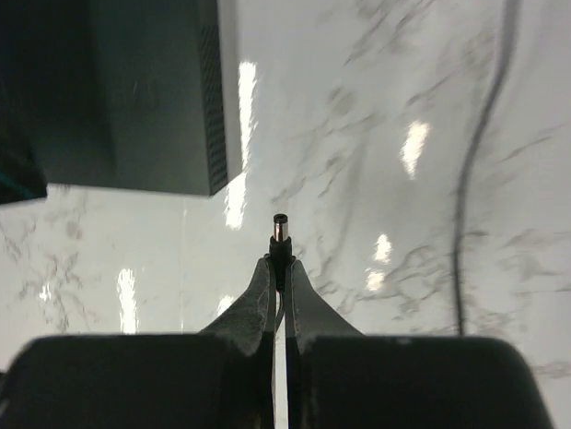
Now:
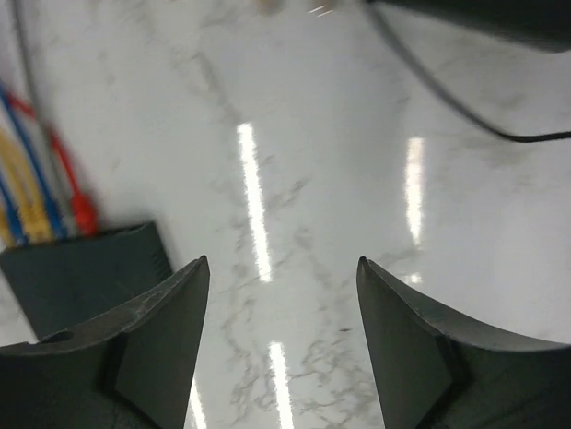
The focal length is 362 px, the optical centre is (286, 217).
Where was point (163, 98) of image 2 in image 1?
out of view
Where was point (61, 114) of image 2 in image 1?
out of view
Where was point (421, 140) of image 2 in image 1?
out of view
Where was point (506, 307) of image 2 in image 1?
out of view
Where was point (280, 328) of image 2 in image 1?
[371, 215]
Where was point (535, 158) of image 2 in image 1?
out of view
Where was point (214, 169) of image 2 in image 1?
out of view
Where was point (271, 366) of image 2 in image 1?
[331, 275]
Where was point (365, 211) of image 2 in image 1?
out of view
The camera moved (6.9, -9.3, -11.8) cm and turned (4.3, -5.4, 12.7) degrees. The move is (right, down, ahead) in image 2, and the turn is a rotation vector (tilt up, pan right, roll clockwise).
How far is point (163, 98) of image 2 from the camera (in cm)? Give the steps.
In image 1: out of view, so can't triangulate
Estimated depth ~ 25.5 cm
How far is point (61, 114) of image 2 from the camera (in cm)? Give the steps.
In image 1: out of view, so can't triangulate
Estimated depth ~ 27.8 cm
